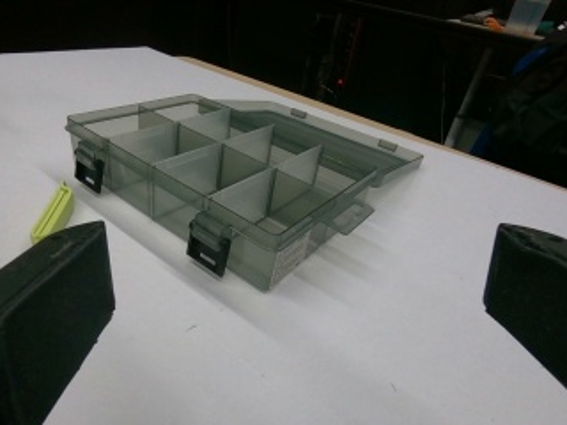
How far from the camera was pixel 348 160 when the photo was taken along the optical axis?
299 mm

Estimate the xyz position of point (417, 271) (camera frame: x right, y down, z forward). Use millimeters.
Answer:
(88, 39, 258)

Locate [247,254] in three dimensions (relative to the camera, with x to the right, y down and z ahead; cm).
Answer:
(-2.0, 2.3, 20.8)

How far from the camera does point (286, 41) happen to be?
6.150 ft

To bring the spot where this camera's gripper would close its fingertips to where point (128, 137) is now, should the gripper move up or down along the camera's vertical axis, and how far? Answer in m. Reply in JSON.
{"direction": "up", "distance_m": 0.060}

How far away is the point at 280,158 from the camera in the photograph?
1.126 ft

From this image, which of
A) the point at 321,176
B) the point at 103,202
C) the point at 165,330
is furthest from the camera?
the point at 321,176

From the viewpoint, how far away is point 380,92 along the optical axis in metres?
1.974

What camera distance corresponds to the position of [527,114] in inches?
32.47

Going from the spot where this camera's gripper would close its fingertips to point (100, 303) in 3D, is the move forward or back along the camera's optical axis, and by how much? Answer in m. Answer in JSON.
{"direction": "back", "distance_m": 0.033}

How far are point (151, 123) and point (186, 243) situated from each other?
13.2cm

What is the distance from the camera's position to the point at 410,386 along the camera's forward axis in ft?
0.596

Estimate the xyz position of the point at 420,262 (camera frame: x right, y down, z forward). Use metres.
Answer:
(0.093, 0.034, 0.266)

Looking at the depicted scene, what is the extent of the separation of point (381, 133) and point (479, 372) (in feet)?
1.133

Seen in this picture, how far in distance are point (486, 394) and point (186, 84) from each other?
0.495 metres

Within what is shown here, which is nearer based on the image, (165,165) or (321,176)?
(165,165)

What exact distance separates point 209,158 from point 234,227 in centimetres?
9.2

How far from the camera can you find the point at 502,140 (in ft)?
2.828

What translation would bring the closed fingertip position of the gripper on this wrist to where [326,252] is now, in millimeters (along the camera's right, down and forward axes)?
(25, 20, 147)

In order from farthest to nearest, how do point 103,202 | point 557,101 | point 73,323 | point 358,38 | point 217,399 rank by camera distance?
point 358,38 → point 557,101 → point 103,202 → point 217,399 → point 73,323

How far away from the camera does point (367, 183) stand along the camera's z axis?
0.903 feet

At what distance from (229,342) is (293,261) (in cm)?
6.1

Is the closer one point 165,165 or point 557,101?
point 165,165

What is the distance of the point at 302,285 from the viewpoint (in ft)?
0.746

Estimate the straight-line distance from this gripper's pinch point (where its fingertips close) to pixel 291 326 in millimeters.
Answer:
101

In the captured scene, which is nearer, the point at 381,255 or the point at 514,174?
the point at 381,255

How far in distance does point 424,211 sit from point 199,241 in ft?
0.666
